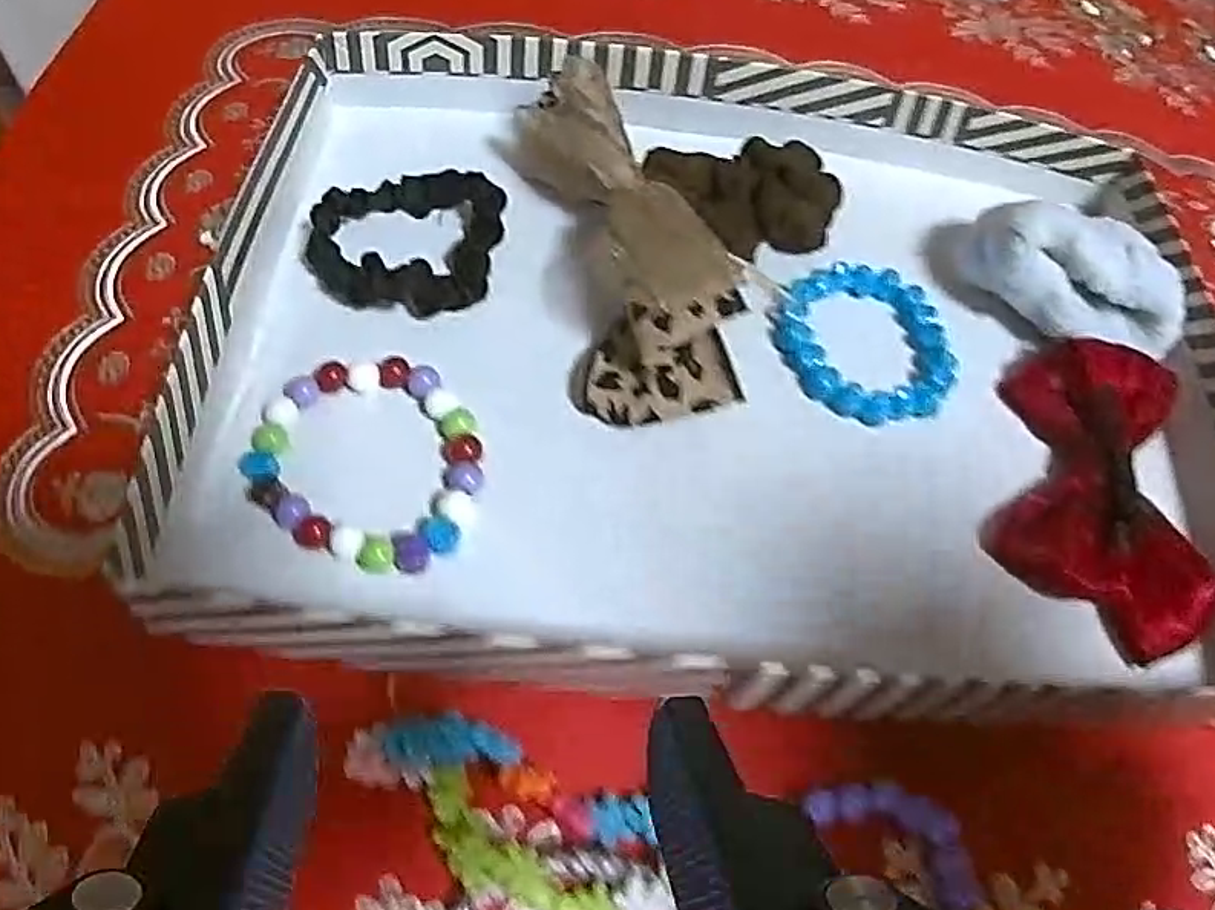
> In the real world, how wide is the black scrunchie seen at <374, 281>?
a: 6 cm
b: 3 cm
a
> Tell me how far into the scene the striped tray sits, measured from the camera.
a: 25 cm
b: 12 cm
a
